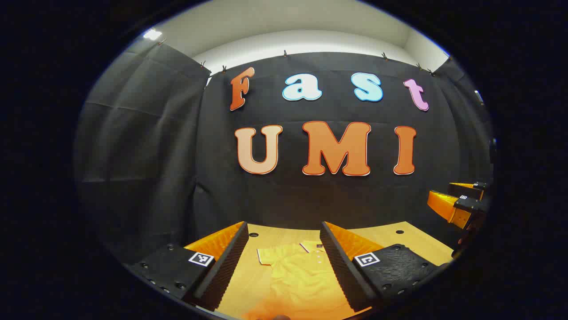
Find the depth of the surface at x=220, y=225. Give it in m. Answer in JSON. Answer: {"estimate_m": 0.835}
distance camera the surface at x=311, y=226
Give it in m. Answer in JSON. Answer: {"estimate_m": 0.796}
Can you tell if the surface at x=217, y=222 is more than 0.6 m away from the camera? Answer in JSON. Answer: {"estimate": true}
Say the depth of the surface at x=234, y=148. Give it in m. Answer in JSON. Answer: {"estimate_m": 0.971}
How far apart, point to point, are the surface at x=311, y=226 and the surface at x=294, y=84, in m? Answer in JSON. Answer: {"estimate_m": 1.073}
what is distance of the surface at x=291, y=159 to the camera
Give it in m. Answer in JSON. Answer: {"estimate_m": 0.828}
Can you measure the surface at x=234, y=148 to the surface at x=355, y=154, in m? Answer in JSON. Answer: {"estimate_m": 0.800}
